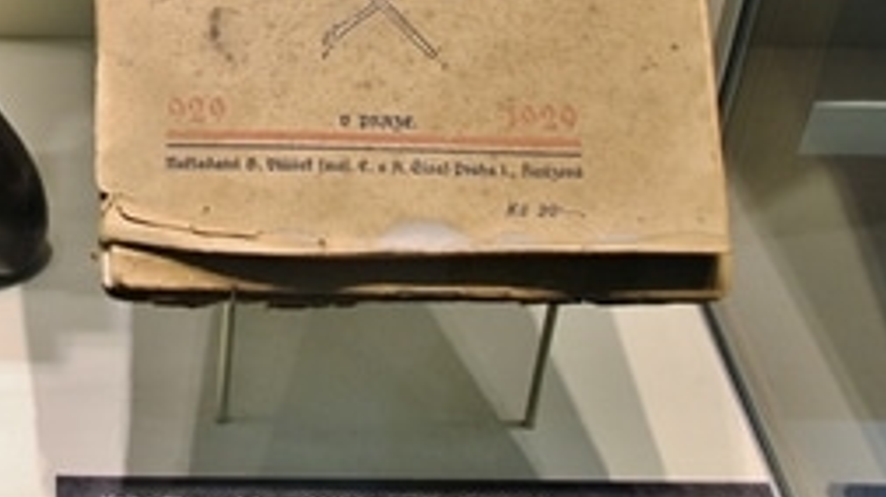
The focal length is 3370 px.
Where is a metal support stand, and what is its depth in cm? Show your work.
Position in the image: (229, 365)
Edge pixels: (215, 362), (548, 369)
Apparent size = √((548 - 215)² + (369 - 362)²) = 333 px
True size ≈ 9.0 cm
Distance = focal length × true size / apparent size = 3370 × 9.0 / 333 = 91.1 cm
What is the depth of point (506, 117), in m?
0.85
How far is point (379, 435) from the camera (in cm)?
91.1
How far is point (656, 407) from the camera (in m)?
0.93
